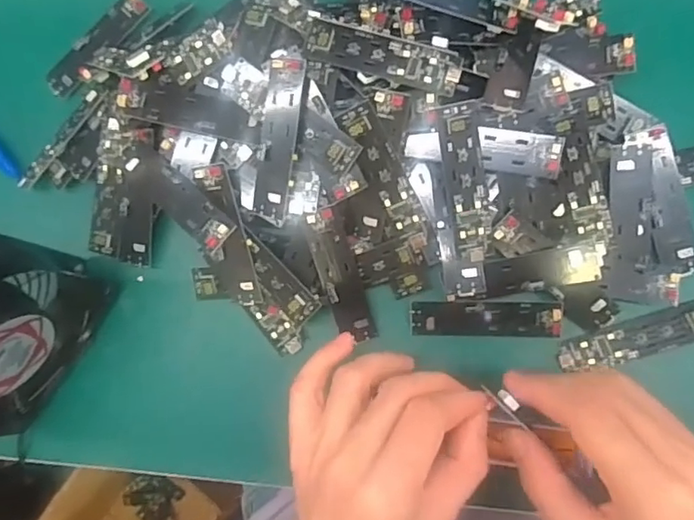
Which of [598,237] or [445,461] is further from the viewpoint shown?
[598,237]

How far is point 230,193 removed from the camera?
339 millimetres

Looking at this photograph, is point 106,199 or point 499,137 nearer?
point 499,137

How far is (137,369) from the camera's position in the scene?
38.9 centimetres

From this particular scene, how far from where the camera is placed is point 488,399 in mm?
302

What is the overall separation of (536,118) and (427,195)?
0.253ft

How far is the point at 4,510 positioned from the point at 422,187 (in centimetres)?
99.7

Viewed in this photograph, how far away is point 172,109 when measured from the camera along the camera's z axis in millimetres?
335

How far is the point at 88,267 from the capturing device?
1.282 ft

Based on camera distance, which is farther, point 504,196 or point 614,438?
point 504,196

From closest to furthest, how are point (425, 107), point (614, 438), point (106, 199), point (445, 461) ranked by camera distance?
point (614, 438)
point (445, 461)
point (425, 107)
point (106, 199)

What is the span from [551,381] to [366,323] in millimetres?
117

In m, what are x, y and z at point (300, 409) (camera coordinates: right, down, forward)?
(-0.024, 0.078, 0.296)

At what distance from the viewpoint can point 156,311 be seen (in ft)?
1.26

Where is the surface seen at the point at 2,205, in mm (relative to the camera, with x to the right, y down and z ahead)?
(-253, -40, 411)

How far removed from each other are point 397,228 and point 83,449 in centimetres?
26.1

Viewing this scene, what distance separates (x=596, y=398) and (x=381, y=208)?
0.16 m

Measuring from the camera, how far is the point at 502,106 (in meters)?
0.33

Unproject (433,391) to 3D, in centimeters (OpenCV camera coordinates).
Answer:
(4.3, 6.5, 28.5)

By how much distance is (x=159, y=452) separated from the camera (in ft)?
1.27

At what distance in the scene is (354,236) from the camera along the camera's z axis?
0.36 m

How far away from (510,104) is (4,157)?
0.34 m

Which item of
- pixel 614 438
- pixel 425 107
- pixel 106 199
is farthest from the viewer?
pixel 106 199
